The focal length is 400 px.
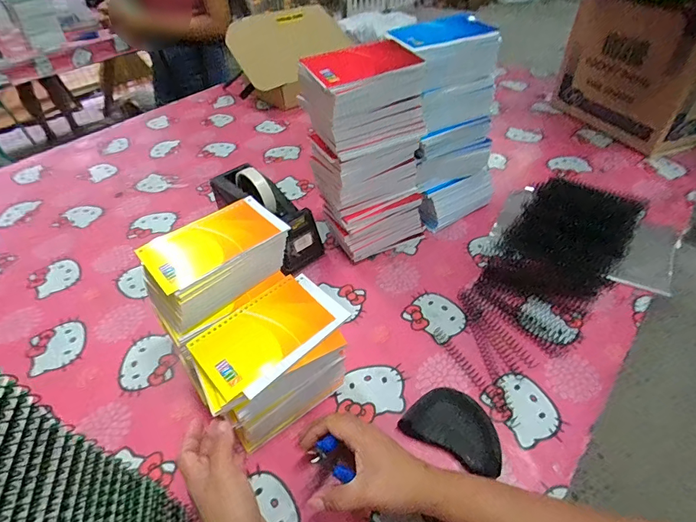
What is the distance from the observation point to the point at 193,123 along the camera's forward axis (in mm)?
1029

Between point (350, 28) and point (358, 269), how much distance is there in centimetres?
99.4

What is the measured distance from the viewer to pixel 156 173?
0.85 metres

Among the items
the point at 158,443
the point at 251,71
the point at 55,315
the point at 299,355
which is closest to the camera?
the point at 299,355

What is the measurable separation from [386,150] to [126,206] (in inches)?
21.06

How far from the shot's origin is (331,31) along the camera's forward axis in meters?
1.16

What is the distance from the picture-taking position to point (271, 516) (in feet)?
1.28

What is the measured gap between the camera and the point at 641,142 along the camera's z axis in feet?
2.63

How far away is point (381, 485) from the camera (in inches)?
13.63

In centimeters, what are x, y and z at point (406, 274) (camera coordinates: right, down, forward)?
(8.9, 2.0, 61.0)

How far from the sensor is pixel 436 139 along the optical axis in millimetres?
570

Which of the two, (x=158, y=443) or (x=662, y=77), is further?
(x=662, y=77)

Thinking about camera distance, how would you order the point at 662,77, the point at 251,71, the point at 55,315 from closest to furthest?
the point at 55,315 → the point at 662,77 → the point at 251,71

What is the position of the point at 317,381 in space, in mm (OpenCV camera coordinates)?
(-34, 134, 442)

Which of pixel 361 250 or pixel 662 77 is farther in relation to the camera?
pixel 662 77

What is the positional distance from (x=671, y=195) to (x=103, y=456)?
0.88m

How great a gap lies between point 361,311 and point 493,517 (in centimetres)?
29.1

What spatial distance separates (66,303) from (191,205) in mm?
266

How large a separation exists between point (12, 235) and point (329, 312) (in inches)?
26.52

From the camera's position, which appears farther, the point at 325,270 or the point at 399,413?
the point at 325,270

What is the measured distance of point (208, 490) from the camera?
1.018 feet

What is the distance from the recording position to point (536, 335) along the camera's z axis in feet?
1.72

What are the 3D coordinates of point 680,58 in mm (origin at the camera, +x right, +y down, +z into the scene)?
(578, -352, 695)
